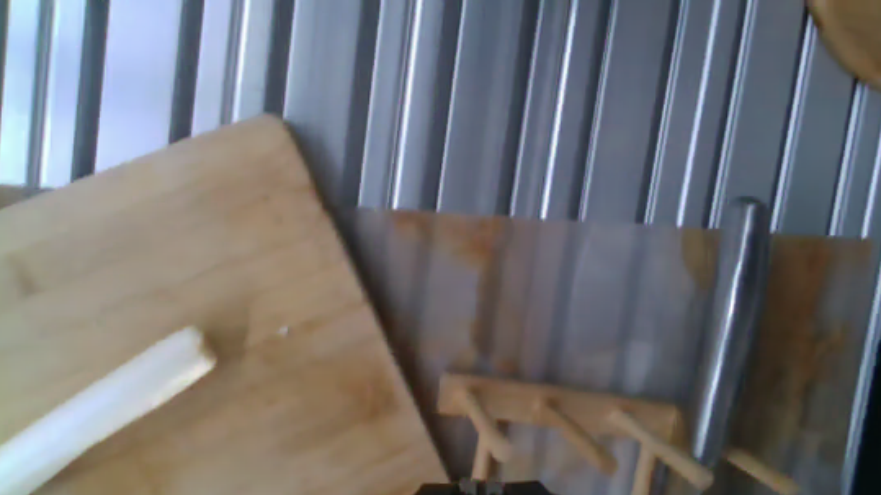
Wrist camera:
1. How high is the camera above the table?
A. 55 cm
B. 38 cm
B
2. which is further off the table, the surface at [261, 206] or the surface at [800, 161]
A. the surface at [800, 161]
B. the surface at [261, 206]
B
